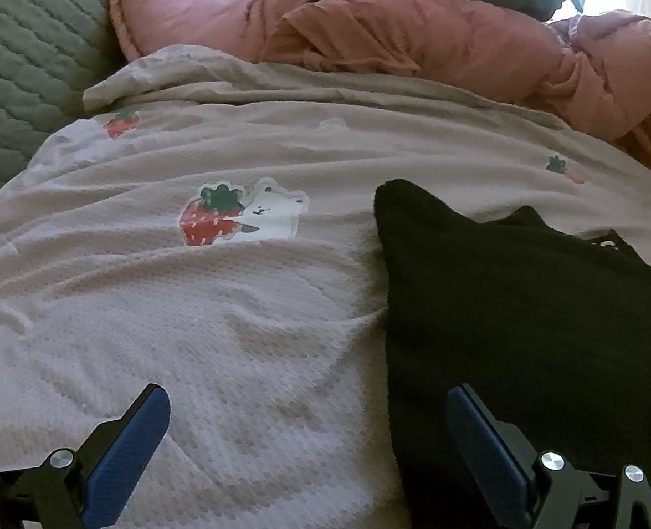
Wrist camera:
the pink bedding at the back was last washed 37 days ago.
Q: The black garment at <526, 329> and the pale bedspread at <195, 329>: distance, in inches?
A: The real-world distance between the black garment at <526, 329> and the pale bedspread at <195, 329> is approximately 7.3 inches.
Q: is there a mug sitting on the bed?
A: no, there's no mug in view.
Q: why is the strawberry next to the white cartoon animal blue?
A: it's not blue, the strawberry is red with a green top.
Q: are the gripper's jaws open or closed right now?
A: they're open
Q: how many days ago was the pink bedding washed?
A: 37 days ago
